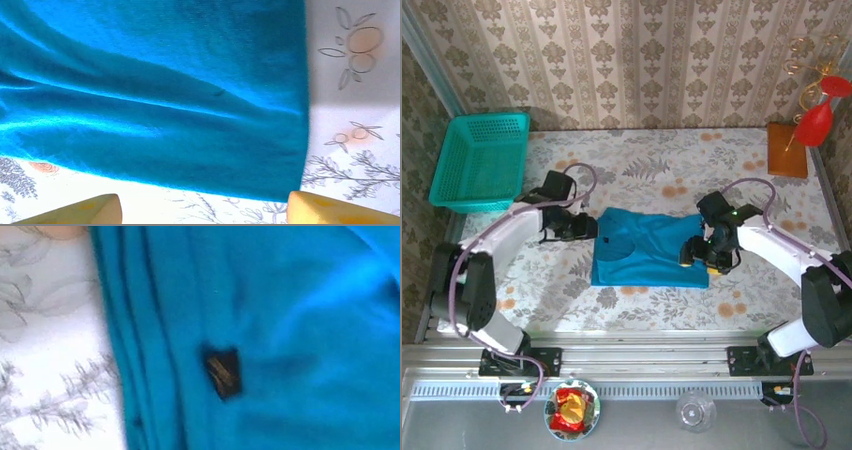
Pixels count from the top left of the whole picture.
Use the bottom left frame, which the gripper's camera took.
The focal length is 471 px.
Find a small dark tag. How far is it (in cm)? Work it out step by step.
Position in the image: (219, 372)
Edges: (217, 350), (232, 396)
Size in pixels = sqrt((232 - 217)^2 + (396 - 350)^2) = 48 px
Physical size: about 1.6 cm
Depth = focal length * physical size / size in pixels = 471 * 1.6 / 48 = 15.7 cm
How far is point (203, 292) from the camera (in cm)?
15.0
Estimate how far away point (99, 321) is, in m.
0.151
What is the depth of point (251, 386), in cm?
16.7
